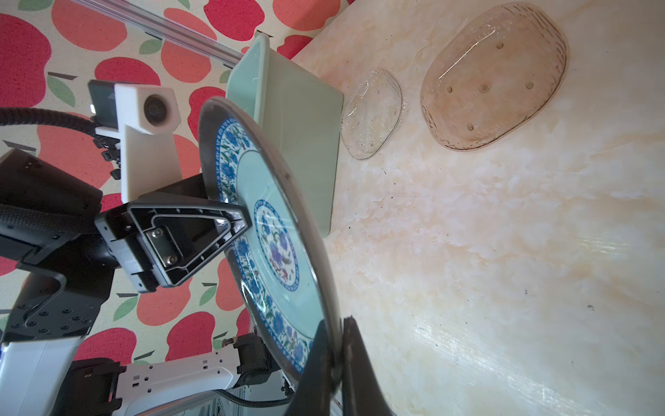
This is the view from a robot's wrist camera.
(1) Need to know the nearer one: pixel (387, 226) or pixel (276, 276).
Solution: Pixel (276, 276)
(2) Check whether the distance from the camera to pixel (147, 287) exceeds 100 millimeters.
Solution: Yep
(3) Any idea how far pixel (459, 226) is from pixel (351, 82)? (in millimetres)
Solution: 354 millimeters
(4) Range to pixel (459, 226)? (in millimetres)
Solution: 298 millimeters
(5) Distance from camera to pixel (351, 82) minus distance to pixel (60, 264): what is it? (in millimetres)
Solution: 289 millimeters
(6) In this image, is pixel (371, 178) over 230 millimeters away from the camera?
Solution: Yep
(7) Can you estimate how far pixel (387, 226) is from pixel (371, 178)? (in millimetres)
Solution: 90 millimeters
